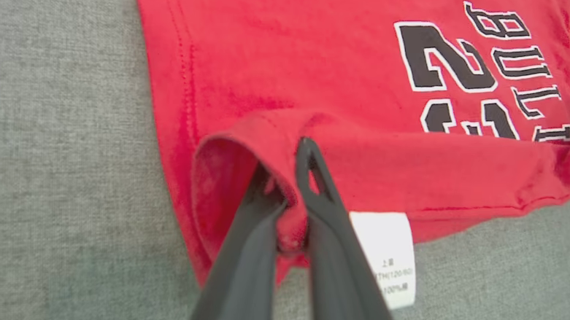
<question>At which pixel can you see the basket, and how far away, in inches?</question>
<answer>This photo doesn't show any basket.</answer>
<question>Point to the garment, then give the depth in inches.</question>
<answer>[288, 9], 7 inches</answer>
